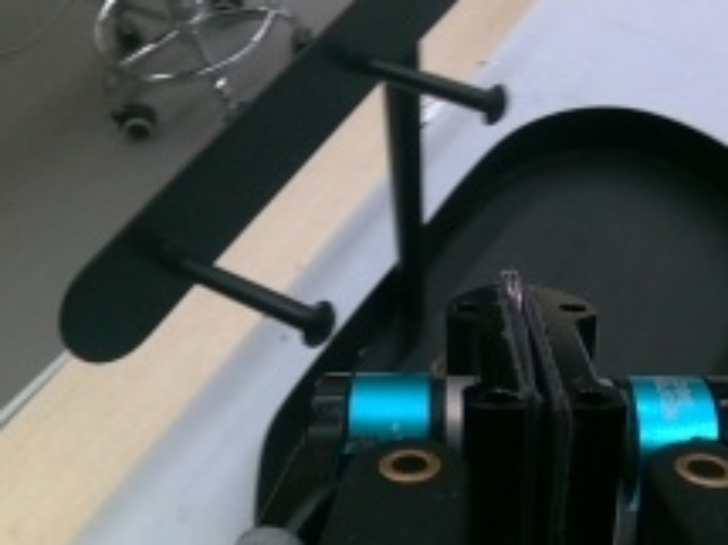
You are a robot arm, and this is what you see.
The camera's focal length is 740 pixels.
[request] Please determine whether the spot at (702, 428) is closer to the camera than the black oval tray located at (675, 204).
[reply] Yes.
